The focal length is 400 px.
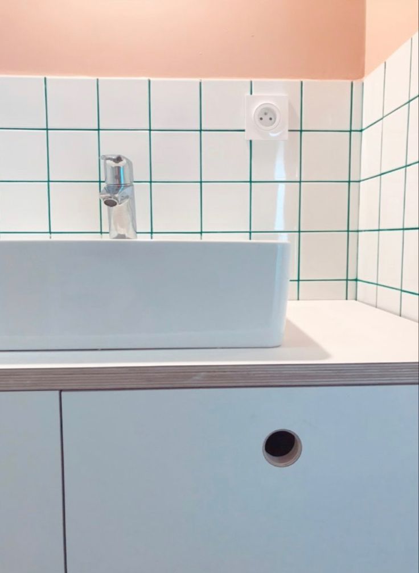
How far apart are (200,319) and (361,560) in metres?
0.42

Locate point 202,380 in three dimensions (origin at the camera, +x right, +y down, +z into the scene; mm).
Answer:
(-10, 128, 542)

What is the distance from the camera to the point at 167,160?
38.3 inches

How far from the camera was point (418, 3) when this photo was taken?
74cm

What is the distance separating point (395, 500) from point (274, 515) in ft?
0.57

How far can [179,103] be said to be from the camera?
0.96m

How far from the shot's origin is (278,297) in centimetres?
62

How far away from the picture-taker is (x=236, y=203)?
39.1 inches

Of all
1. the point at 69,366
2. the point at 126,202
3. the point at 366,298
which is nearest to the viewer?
the point at 69,366

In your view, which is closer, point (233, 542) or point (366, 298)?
point (233, 542)

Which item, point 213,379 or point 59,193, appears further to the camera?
point 59,193

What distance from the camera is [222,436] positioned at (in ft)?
1.81

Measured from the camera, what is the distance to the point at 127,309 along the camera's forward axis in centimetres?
61

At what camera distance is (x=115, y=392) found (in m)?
0.54

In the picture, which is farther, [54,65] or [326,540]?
[54,65]

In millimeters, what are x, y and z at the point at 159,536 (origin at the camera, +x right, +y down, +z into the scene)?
(-71, 354, 564)

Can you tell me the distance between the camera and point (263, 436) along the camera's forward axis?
55 centimetres

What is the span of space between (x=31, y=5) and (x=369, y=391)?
3.56ft

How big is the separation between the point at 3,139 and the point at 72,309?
59 cm

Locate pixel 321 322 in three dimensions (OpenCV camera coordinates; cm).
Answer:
(23, 7, 81)

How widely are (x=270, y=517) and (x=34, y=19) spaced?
113cm

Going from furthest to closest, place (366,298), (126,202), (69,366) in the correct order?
(366,298), (126,202), (69,366)

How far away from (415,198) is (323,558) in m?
0.64
